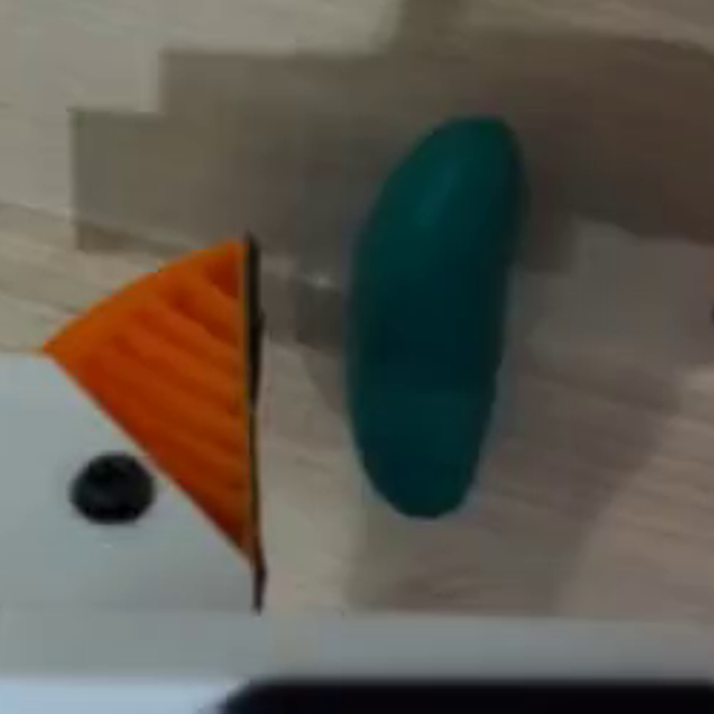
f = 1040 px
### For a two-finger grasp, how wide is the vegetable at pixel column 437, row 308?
Roughly 3.2 centimeters

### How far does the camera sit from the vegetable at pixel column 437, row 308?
Roughly 19.6 centimeters

